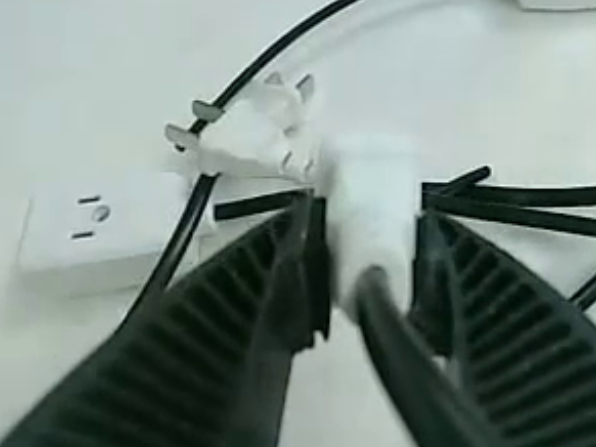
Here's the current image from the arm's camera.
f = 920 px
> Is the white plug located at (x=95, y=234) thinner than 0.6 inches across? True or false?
false
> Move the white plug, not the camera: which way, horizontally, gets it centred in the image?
right
